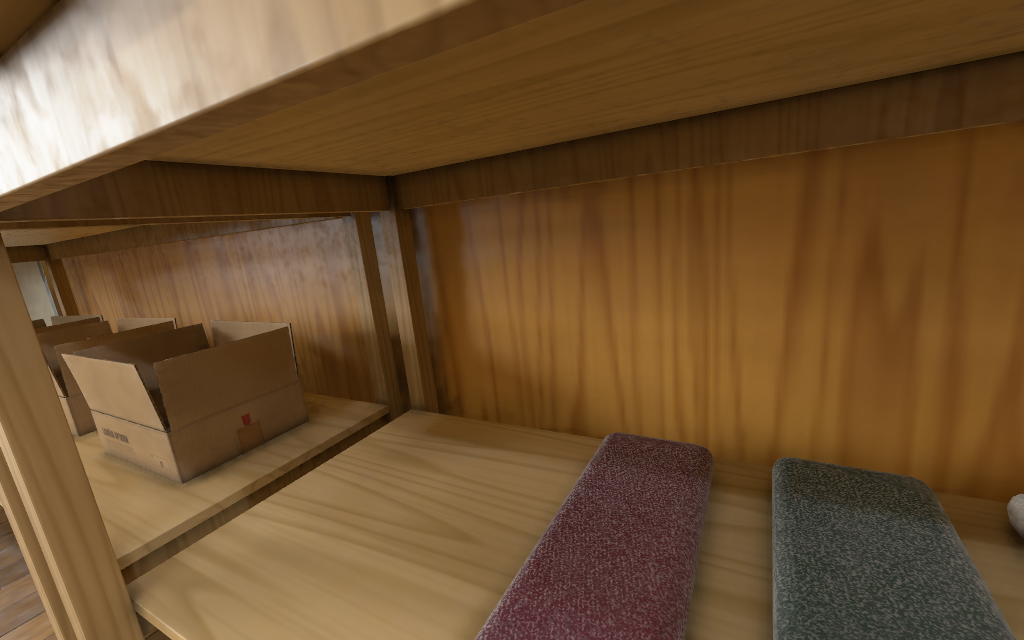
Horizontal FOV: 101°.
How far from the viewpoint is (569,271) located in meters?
0.831

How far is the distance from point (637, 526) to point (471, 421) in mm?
486

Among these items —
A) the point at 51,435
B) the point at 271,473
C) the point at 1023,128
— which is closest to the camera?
the point at 51,435

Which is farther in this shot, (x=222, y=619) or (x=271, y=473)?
(x=271, y=473)

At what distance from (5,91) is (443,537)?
0.581 m

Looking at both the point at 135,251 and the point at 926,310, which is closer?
the point at 926,310

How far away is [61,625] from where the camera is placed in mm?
554

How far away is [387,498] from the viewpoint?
2.222 feet

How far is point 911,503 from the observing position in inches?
19.05

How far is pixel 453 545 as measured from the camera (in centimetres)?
56.1

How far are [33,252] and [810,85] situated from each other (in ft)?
9.345

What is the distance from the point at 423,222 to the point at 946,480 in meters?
1.022

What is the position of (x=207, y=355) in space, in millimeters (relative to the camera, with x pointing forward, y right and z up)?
(805, -577, -67)

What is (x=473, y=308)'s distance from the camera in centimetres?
96.2

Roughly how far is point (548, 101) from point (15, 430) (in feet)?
2.140

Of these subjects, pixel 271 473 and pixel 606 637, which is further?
pixel 271 473

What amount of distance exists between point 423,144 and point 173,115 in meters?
0.466

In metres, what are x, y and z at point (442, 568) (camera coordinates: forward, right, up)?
(0.525, -0.086, -0.307)

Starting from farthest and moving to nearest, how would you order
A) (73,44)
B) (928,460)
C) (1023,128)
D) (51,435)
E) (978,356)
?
(928,460), (978,356), (1023,128), (51,435), (73,44)

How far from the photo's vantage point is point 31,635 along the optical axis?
75.6 centimetres

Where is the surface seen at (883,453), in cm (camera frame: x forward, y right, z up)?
(65.7, 57.5, -20.7)

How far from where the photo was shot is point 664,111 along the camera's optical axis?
22.18 inches

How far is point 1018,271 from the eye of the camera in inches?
21.33
